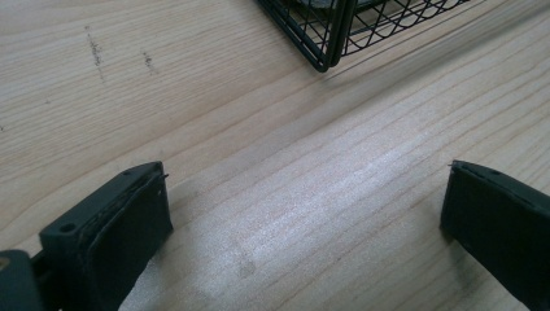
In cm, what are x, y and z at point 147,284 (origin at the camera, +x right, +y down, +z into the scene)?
(-4.1, 4.1, 8.9)

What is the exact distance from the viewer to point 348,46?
135 mm

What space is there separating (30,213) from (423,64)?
0.562 feet

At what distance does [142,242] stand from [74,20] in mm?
139

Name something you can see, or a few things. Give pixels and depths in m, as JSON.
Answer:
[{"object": "basket", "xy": [328, 44], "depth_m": 0.106}]

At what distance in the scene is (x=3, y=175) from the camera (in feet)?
0.35

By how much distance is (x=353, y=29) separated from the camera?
5.46 inches

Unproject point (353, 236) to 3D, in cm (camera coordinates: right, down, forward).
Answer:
(2.6, 2.7, 9.5)

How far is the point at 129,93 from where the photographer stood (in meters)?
0.12

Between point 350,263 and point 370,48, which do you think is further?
point 370,48

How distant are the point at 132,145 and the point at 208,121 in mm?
31

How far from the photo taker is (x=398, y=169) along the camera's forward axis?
106 mm

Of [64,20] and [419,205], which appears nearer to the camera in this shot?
[419,205]

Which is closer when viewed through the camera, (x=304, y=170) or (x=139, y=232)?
(x=139, y=232)

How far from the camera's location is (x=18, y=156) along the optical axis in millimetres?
110

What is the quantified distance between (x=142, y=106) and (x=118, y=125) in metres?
0.01

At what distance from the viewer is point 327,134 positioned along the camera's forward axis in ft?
0.37

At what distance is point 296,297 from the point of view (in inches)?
3.42
